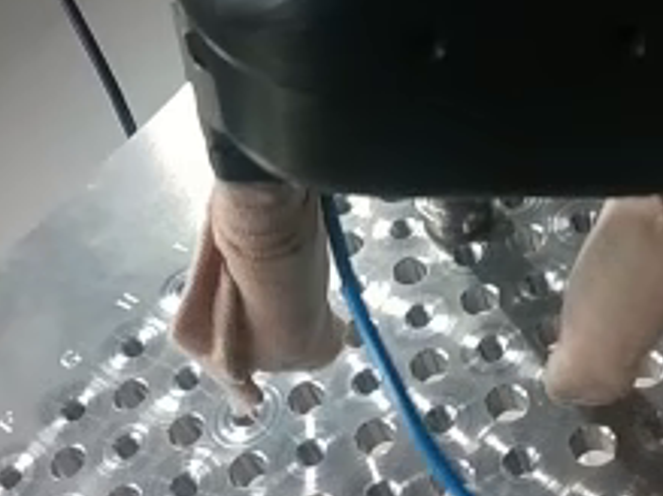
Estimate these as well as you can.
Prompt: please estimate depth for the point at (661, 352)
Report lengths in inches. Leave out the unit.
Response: 7.1

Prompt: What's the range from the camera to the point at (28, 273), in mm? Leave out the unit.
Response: 256

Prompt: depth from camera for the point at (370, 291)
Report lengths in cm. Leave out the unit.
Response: 21.6

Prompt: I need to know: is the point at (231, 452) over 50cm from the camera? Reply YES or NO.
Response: NO

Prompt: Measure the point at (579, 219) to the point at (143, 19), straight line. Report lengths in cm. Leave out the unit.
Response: 154.2

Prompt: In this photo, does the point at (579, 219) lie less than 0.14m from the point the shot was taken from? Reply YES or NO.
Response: NO

